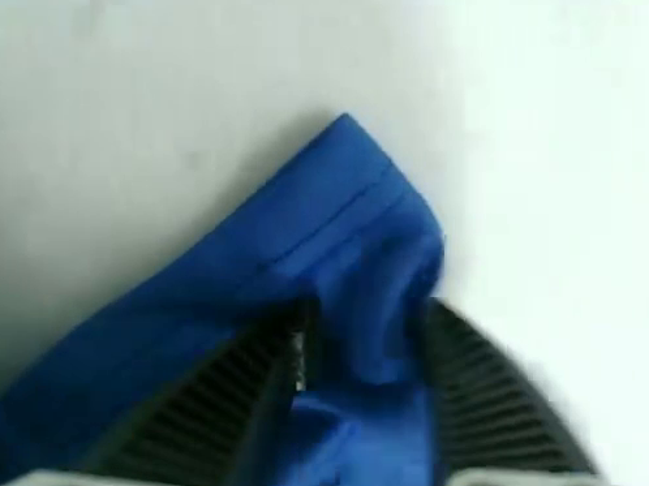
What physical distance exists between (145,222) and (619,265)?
94 mm

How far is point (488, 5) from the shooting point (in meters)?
0.101

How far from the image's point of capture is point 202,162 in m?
0.111

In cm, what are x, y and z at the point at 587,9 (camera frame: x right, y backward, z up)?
(4.6, -10.0, 4.1)

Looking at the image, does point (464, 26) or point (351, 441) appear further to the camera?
point (351, 441)

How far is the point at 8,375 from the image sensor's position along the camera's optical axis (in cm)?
12.7

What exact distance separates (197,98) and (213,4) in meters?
0.016

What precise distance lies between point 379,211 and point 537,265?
0.113ft

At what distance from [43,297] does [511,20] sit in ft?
0.341

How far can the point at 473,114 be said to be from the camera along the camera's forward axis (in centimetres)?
10.7

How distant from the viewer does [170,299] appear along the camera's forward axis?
4.61 inches

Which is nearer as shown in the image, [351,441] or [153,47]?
[153,47]

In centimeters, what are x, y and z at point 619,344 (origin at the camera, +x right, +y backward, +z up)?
(6.2, -12.2, -2.1)

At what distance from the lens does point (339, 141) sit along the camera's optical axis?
108 mm

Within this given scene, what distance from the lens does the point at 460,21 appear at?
102mm

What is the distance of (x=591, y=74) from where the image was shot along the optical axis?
10.4 centimetres

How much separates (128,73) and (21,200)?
0.106 ft

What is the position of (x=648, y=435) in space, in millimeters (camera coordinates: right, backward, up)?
(72, -129, -43)

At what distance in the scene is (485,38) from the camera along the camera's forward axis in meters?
0.102
